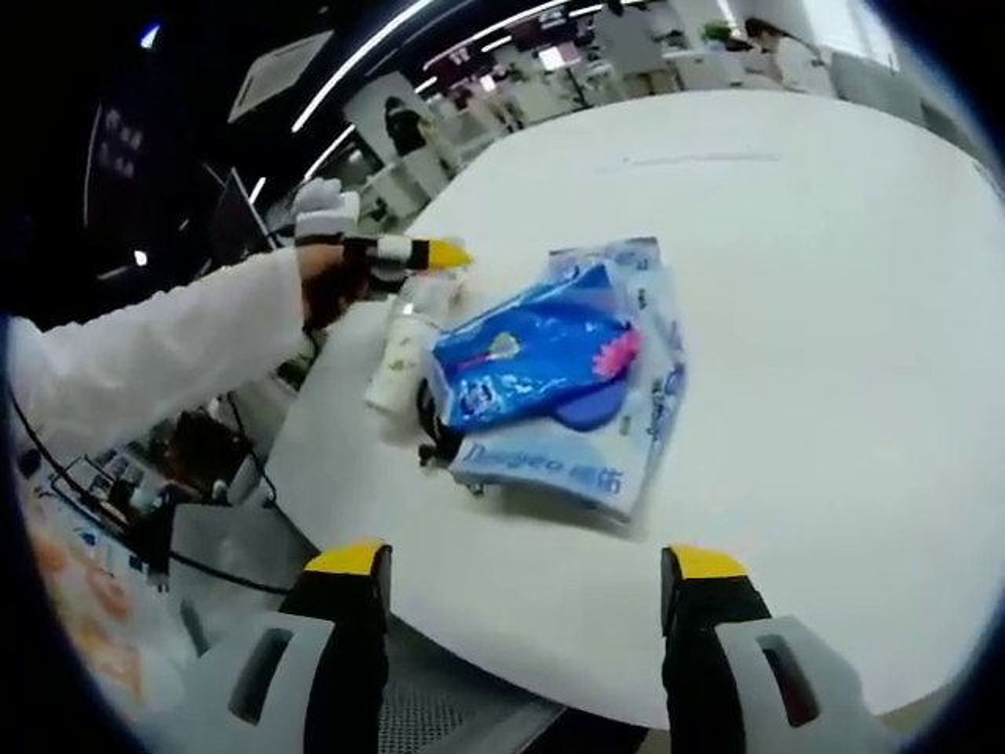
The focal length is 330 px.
[request] Can you estimate how long the small blue packet at column 550, row 346 is?
[reply] It's about 5.2 inches long.
[request] Depth of the wipes pack at column 602, row 464 from the viewer?
[reply] I'd estimate 6.7 inches.
